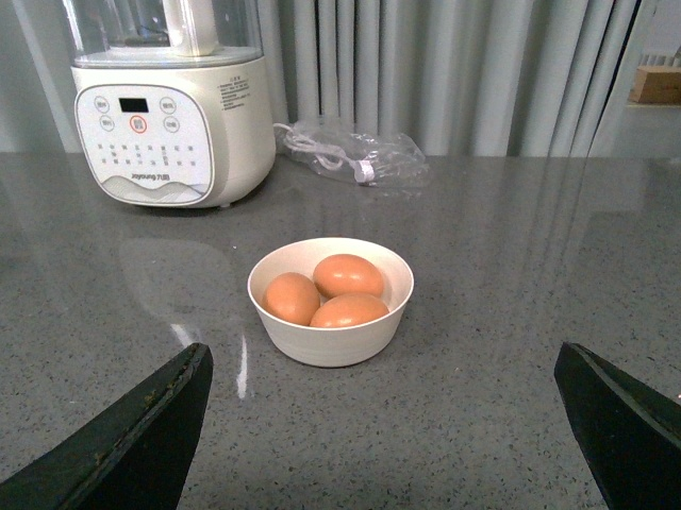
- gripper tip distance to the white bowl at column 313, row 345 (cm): 17.5
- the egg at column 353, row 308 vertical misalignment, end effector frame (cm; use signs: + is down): 9.8
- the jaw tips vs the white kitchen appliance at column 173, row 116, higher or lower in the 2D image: lower
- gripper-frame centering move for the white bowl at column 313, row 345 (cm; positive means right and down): [-2.6, 11.3]
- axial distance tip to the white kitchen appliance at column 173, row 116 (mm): 375
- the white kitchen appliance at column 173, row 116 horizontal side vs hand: left
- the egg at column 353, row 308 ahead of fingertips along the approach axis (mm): 150
